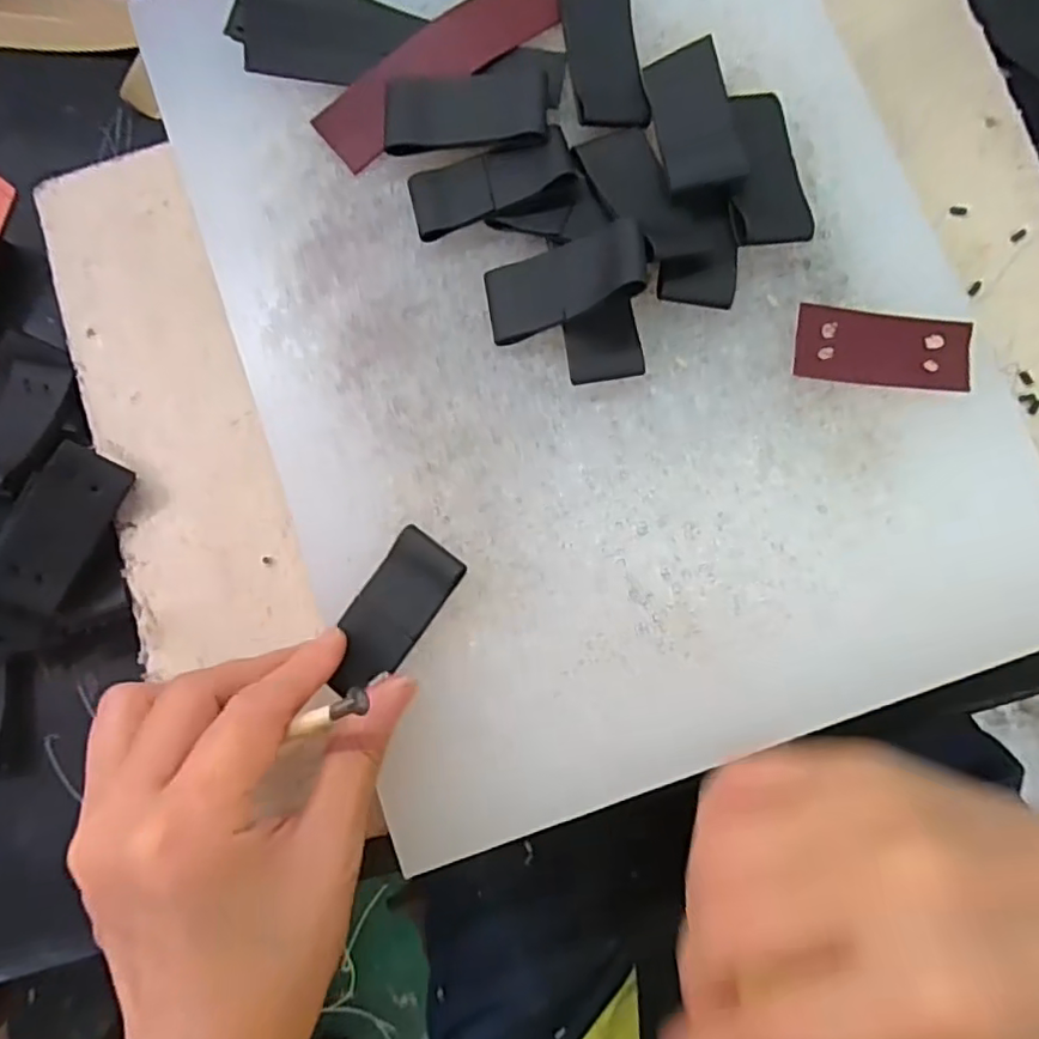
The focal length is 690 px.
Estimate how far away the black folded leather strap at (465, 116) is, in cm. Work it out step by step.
Edges: (384, 118), (547, 104)
True size ~ 6.1 cm
Apparent size = sqrt((547 - 384)**2 + (118 - 104)**2) = 164 px
Distance = focal length * true size / apparent size = 690 * 6.1 / 164 = 25.7 cm
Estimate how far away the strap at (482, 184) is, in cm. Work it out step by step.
Edges: (414, 214), (573, 159)
True size ~ 6.2 cm
Apparent size = sqrt((573 - 414)**2 + (214 - 159)**2) = 168 px
Distance = focal length * true size / apparent size = 690 * 6.2 / 168 = 25.5 cm
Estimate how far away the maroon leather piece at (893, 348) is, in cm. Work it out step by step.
Edges: (795, 340), (970, 360)
True size ~ 6.3 cm
Apparent size = sqrt((970 - 795)**2 + (360 - 340)**2) = 176 px
Distance = focal length * true size / apparent size = 690 * 6.3 / 176 = 24.7 cm
